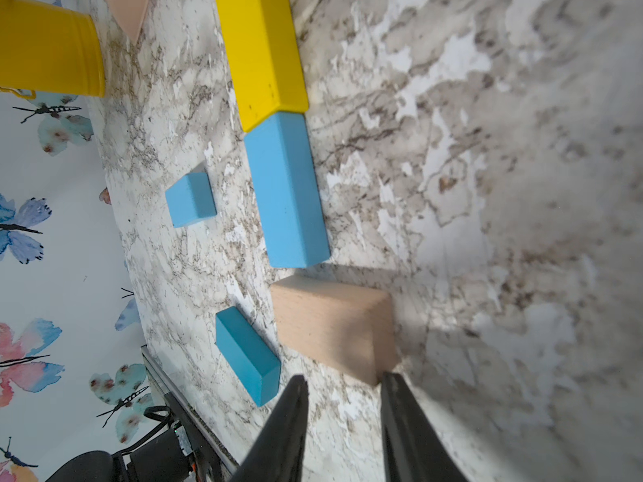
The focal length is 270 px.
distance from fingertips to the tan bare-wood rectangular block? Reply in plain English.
Approximately 2.0 cm.
